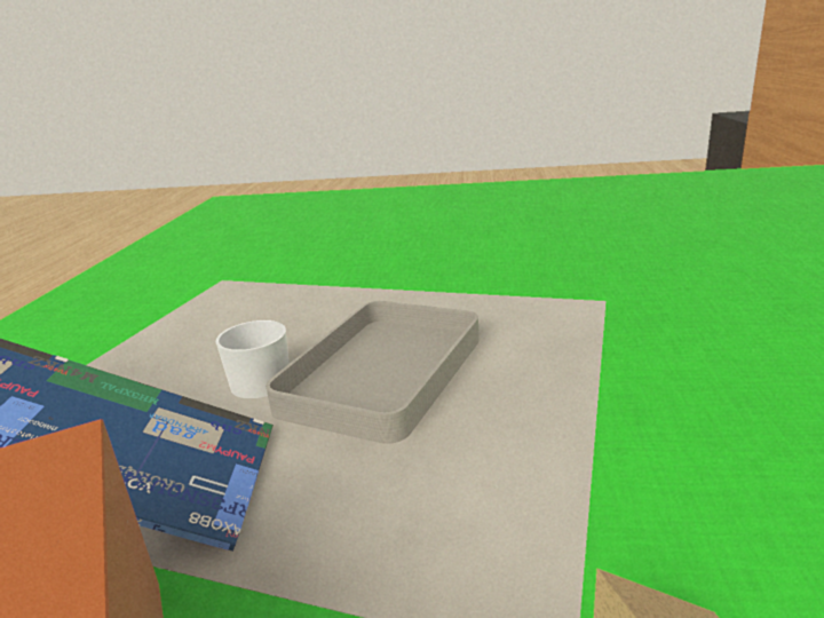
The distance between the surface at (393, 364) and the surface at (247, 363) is 3.1 in.
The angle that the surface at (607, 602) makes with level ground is 90°.
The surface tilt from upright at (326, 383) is 90°.
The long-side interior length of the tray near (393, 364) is 4.4 in.
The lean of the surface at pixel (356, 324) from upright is 1°.
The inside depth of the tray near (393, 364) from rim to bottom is 0.5 in.
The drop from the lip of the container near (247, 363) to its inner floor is 1.0 in.
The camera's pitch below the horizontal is 24°.
